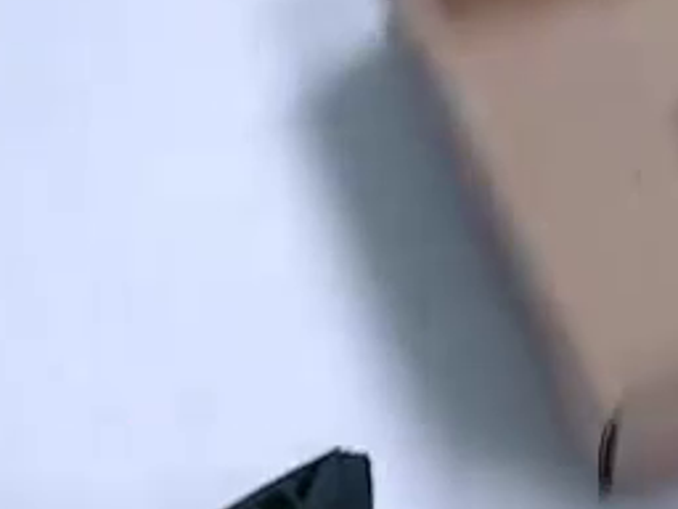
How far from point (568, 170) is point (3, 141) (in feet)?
0.463

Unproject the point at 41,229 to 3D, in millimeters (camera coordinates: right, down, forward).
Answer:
(-71, -6, 295)

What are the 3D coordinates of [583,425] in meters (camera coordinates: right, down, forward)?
(0.047, 0.033, 0.226)

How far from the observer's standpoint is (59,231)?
0.963 ft

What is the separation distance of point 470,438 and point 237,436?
0.165 feet

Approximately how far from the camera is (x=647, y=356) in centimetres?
25.6

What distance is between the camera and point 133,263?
286 mm

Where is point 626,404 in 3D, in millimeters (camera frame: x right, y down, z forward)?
(49, 25, 201)

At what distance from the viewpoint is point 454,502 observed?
24.7cm

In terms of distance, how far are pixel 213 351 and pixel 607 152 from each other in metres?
0.104

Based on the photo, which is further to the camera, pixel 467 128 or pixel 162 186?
pixel 162 186

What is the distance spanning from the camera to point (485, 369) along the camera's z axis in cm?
26.1

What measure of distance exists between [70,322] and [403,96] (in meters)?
0.098

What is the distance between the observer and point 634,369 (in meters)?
0.255

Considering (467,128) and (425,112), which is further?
(425,112)

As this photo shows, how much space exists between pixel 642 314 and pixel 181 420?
0.104 m

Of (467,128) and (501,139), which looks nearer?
(467,128)

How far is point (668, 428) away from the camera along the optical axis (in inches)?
8.38

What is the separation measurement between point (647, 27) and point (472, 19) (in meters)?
0.044

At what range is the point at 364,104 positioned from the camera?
11.89 inches

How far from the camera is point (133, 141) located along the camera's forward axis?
305mm
